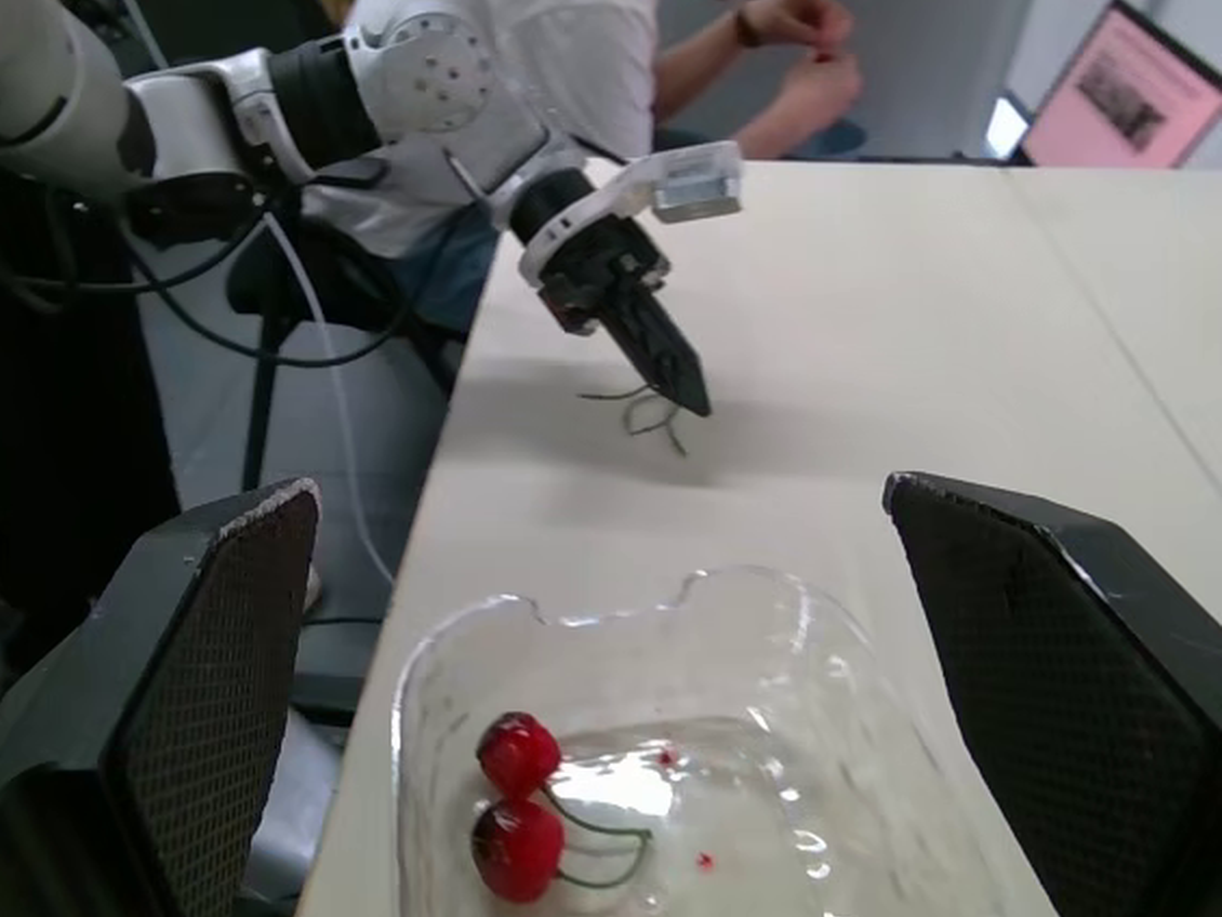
Question: Do you think the glossy red cherry is narrow enough for the gripper fingers if they open to 40 millimeters? Answer yes or no.
Answer: Yes

Question: Along the camera's axes, how far is it from the stem near x=639, y=833 to the glossy red cherry near x=517, y=753 in each of left/right, up/down and forward/back? No need to be exact.
Answer: Left by 42 millimeters, then up by 30 millimeters, then back by 4 millimeters

